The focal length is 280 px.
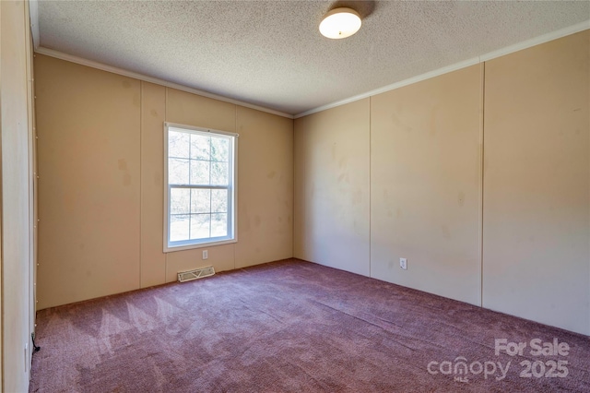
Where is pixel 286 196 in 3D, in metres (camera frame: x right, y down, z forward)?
(-0.16, -0.01, 5.21)

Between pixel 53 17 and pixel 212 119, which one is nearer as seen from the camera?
pixel 53 17

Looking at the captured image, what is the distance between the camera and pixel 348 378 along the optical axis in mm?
1887

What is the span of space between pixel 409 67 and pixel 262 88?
1901mm

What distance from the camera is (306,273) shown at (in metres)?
4.30

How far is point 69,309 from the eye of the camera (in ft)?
9.53

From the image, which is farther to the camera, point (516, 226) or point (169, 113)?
point (169, 113)

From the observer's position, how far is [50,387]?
1.78 metres

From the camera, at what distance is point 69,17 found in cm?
236

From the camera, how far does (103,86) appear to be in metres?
3.27

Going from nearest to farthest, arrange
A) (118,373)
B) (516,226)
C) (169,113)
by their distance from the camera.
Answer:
(118,373)
(516,226)
(169,113)

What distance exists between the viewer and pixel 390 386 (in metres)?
1.82

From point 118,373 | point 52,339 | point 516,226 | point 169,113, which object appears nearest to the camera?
point 118,373

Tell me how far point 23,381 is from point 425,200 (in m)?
3.76

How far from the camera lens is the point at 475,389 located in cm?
179

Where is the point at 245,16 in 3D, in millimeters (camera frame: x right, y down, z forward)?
(-407, -1489, 2338)

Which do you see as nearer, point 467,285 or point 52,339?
point 52,339

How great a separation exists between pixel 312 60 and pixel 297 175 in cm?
243

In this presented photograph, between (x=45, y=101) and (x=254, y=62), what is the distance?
219 cm

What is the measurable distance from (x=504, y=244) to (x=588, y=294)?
2.27ft

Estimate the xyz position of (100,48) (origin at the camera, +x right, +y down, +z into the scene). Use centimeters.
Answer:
(-196, -149, 285)

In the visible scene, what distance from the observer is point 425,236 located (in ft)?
11.5

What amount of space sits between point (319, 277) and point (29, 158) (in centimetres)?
341
